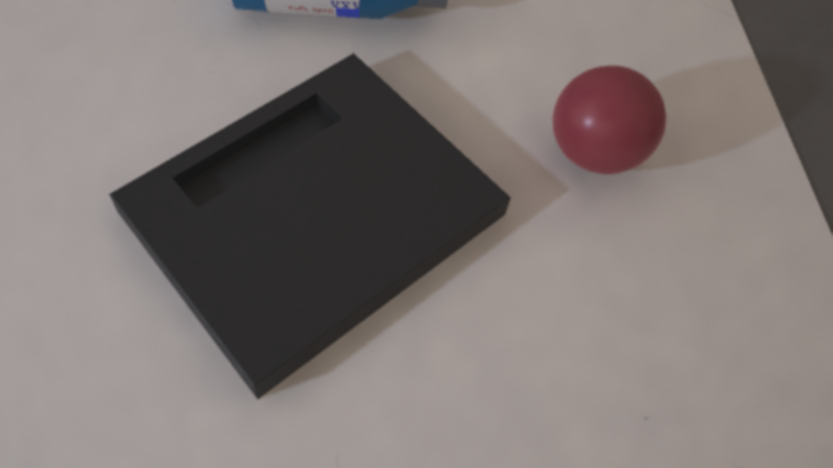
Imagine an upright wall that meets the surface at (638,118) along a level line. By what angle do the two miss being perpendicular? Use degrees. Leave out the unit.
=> 39
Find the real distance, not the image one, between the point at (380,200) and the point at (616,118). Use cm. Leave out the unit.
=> 9.2
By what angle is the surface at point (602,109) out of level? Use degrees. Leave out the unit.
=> 36
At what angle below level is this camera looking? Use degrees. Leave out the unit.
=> 59
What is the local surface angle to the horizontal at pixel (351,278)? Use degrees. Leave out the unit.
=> 0
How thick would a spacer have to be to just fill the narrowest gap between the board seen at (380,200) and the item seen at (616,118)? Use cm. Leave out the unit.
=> 3.0
